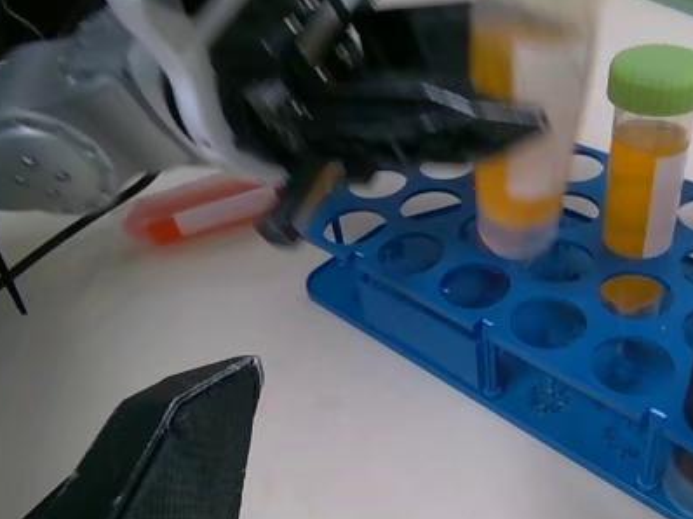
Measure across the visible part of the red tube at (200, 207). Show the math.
Physical size ≈ 3.0 cm
Opposite edges: (194, 181), (208, 235)
Size in the image = √((208 − 194)² + (235 − 181)²) = 56 px
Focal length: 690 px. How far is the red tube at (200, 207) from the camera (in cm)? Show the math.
Distance from the camera = focal length × physical size ÷ size in the image = 690 × 3.0 ÷ 56 = 37.0 cm
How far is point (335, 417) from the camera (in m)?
0.28
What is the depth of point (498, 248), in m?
0.24
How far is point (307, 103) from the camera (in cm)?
20.0
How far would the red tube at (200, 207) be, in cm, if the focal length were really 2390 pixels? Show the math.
Distance from the camera = focal length × physical size ÷ size in the image = 2390 × 3.0 ÷ 56 = 128.0 cm
